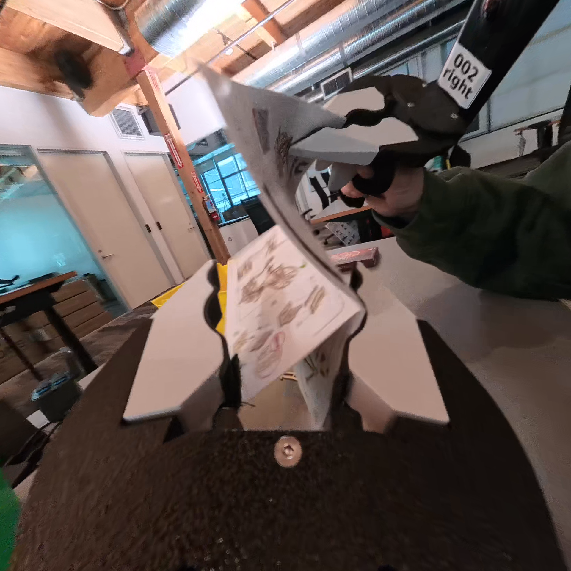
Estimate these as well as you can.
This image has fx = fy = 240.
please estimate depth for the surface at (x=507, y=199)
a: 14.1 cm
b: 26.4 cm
b: 26.4 cm
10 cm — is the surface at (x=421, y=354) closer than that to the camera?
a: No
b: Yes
b: Yes
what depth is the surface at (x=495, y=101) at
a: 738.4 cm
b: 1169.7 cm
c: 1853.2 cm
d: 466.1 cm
d: 466.1 cm
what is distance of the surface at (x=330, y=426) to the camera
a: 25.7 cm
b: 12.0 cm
b: 12.0 cm
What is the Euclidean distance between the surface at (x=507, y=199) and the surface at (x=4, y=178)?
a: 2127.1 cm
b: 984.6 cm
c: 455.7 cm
c: 455.7 cm
